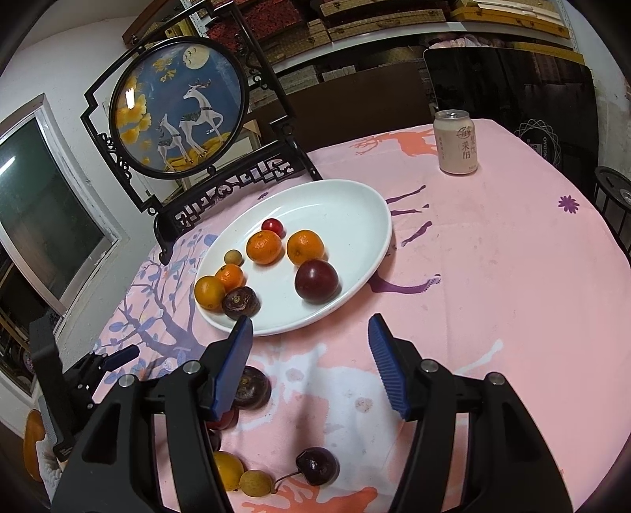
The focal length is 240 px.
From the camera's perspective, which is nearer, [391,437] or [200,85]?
[391,437]

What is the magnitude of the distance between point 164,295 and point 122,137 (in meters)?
0.349

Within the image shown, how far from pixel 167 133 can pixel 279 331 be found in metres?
0.447

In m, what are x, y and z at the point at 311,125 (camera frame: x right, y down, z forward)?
(-0.002, -0.630, 1.031)

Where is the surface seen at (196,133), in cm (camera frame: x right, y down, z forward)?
(-23.1, -24.8, 39.7)

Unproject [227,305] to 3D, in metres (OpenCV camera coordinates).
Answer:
(-0.090, 0.050, 0.245)

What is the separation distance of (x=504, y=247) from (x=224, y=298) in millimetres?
301

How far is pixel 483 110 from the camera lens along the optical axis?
723 millimetres

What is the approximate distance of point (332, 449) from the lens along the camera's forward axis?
0.444 ft

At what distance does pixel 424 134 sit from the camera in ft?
1.420

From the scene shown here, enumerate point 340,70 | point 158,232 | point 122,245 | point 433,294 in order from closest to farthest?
point 433,294 → point 158,232 → point 340,70 → point 122,245

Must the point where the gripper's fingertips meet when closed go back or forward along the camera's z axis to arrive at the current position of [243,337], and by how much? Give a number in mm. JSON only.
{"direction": "back", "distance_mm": 27}

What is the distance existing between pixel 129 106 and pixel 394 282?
0.566 meters

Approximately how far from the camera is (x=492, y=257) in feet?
0.616

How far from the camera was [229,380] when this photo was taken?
0.079 metres

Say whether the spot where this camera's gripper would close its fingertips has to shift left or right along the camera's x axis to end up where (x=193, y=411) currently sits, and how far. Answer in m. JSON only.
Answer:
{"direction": "left", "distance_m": 0.035}

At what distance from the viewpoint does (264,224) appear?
0.330 m

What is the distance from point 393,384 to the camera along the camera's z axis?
0.257 ft

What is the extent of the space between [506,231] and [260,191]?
466mm

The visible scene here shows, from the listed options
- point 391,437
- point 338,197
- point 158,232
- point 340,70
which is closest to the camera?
point 391,437

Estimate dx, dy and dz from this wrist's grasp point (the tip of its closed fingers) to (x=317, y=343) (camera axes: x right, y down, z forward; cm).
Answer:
(0.4, 4.0, 7.8)

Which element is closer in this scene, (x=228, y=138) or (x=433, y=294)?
(x=433, y=294)

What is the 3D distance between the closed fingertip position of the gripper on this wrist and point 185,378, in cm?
7.7

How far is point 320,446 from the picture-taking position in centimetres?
14.0

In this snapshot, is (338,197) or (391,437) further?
(338,197)

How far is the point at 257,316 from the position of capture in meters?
0.248

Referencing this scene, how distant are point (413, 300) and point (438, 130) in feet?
0.800
